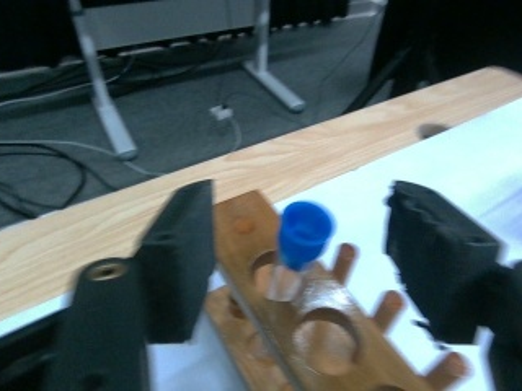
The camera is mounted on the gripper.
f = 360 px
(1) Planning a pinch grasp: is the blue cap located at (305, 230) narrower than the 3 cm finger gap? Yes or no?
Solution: Yes
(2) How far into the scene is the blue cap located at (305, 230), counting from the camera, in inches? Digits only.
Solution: 4.3
